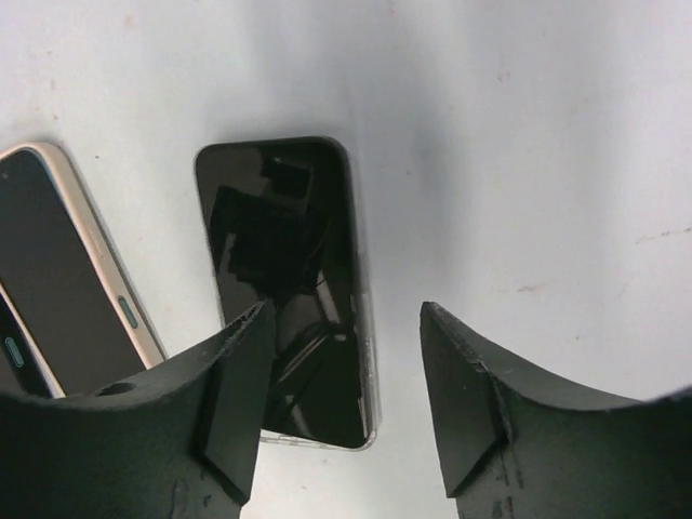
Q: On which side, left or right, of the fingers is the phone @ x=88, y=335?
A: left
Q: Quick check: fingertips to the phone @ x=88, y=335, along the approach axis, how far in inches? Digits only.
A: 1.3
